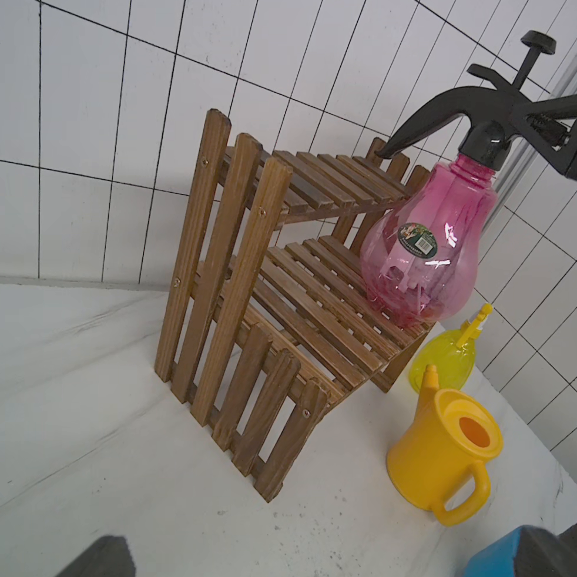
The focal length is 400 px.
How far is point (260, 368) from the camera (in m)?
0.370
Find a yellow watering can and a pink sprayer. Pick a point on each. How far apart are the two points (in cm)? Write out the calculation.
Yellow watering can: at (453, 436), depth ≈ 43.2 cm
Pink sprayer: at (422, 243), depth ≈ 41.8 cm
Offset across the image ≈ 19.8 cm
Depth offset = 43.2 − 41.8 = 1.4 cm
Distance = √(offset across the image² + depth offset²) = √(19.8² + 1.4²) = 19.8 cm
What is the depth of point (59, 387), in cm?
41.4
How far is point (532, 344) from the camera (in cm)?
76.5
